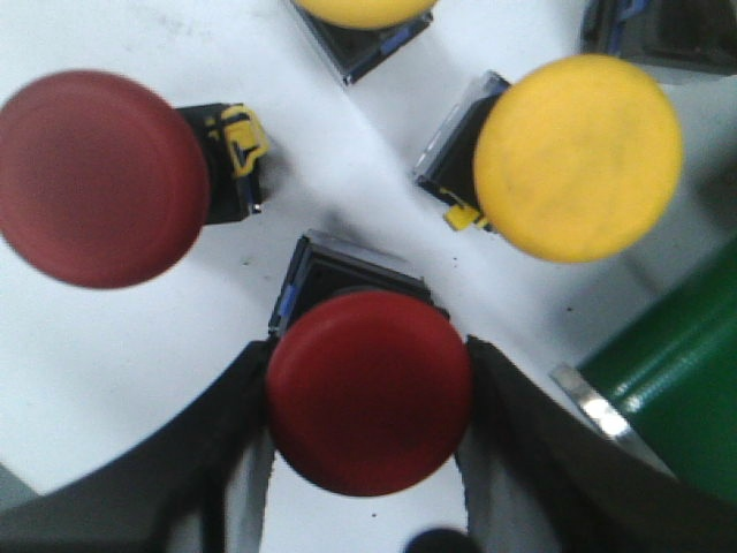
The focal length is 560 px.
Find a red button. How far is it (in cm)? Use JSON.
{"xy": [106, 184], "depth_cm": 9.6}
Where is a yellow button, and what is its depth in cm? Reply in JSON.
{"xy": [579, 156], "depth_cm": 10.2}
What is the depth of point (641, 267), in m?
0.185
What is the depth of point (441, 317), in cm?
10.9
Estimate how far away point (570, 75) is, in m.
0.100
